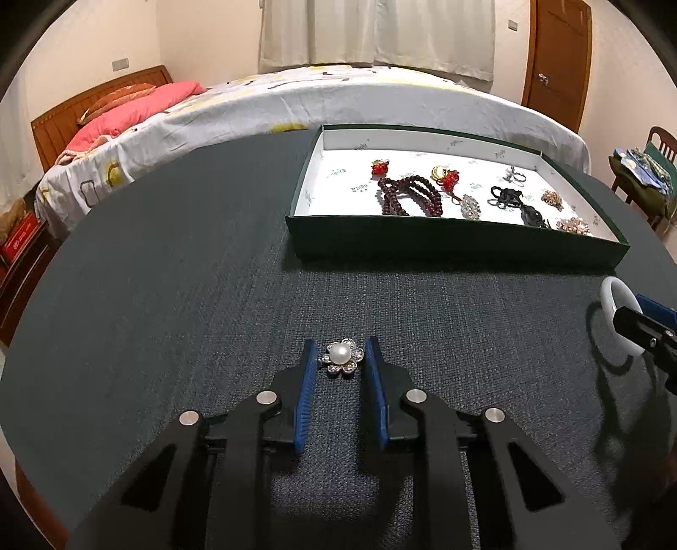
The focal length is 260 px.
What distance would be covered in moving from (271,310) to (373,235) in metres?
0.076

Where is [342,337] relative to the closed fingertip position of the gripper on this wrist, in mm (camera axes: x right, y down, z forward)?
(1, -6, 5)

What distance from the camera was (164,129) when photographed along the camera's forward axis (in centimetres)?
45.0

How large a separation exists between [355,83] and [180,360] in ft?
1.856

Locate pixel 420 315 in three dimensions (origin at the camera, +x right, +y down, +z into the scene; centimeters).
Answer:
(4.5, 1.8, 14.3)

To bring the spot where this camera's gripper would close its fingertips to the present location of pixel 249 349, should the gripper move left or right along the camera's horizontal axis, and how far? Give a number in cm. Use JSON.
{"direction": "left", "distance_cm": 5.0}

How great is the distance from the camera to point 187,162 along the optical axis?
1.227ft

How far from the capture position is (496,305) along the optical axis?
144 mm

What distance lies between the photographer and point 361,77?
558mm

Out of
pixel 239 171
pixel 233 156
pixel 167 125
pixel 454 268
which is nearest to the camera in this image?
pixel 454 268

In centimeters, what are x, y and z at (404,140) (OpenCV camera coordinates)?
(8.0, -18.3, 28.9)

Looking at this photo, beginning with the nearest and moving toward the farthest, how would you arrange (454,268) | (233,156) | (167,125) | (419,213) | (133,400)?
(133,400) → (454,268) → (419,213) → (233,156) → (167,125)

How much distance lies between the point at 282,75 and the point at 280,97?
2.598 feet

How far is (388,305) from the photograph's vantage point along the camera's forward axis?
0.148 m

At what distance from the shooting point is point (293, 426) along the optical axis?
0.066m

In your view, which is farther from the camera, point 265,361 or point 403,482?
point 265,361

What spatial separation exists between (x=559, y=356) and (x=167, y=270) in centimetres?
29.0

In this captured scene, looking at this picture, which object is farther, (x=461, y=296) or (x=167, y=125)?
(x=167, y=125)

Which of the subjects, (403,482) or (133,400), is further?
(133,400)

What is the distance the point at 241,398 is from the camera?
0.113 metres

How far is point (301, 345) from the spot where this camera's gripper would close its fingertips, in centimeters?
2.2

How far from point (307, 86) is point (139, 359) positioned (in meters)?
0.561

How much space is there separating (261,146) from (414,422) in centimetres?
43.3

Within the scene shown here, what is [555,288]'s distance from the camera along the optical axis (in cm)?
14.9

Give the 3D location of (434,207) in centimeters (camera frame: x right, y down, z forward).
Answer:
(7.7, -6.2, 19.8)

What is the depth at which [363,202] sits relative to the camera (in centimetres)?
21.6

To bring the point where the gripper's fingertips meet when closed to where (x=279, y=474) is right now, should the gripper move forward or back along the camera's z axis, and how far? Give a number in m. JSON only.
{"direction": "back", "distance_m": 0.041}
